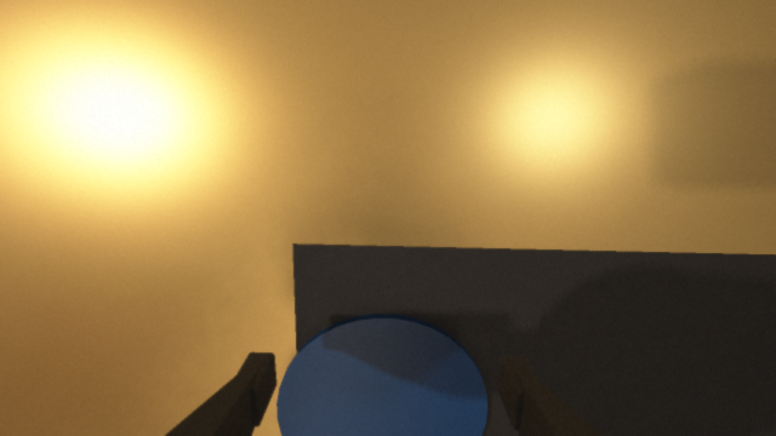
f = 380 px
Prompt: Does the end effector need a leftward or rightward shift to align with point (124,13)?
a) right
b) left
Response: b

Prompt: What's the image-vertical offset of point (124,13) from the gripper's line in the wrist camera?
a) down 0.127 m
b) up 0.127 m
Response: b

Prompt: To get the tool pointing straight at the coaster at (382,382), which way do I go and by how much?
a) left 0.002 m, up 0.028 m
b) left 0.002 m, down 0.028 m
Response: b

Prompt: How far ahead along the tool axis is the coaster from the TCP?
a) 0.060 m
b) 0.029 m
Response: b

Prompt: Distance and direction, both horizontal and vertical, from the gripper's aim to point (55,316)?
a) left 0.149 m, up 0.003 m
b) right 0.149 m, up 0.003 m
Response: a

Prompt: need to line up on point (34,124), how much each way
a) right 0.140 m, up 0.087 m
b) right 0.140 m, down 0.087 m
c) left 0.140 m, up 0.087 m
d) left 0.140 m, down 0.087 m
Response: c

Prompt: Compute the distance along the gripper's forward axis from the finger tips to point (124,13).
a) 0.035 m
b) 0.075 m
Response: a

